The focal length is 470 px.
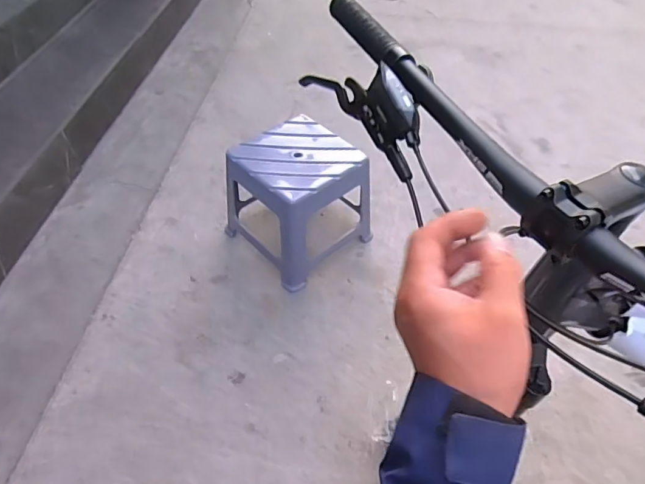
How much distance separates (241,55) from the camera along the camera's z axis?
180.5cm

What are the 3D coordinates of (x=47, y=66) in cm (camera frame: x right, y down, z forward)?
(-89.7, -57.2, 152.3)

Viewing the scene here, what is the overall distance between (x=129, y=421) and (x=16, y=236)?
0.575 metres

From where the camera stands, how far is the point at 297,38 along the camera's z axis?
1833 mm

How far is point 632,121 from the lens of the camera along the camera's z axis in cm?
150.2

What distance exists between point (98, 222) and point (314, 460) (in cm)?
83.6

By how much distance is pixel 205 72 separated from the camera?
1.744 meters

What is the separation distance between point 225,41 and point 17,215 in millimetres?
1065

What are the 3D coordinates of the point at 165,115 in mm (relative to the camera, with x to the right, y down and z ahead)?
(-523, -419, 1548)

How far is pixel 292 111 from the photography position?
1.596m

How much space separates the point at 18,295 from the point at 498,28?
6.640 feet

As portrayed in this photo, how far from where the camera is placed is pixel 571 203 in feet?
1.123

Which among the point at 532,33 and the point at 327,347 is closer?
the point at 327,347

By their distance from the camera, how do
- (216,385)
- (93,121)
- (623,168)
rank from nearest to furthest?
(623,168) < (216,385) < (93,121)

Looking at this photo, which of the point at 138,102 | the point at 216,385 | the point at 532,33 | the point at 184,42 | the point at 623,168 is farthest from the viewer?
the point at 532,33

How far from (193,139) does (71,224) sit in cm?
44.3

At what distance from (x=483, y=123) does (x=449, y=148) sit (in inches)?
6.46

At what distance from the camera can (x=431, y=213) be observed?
1.340 meters

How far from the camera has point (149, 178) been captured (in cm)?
134.5

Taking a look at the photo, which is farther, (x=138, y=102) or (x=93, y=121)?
(x=138, y=102)

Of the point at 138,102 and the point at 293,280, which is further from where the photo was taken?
the point at 138,102

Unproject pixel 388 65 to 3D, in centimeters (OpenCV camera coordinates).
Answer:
(6.3, -16.9, 44.8)

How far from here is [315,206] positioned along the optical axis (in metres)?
1.030
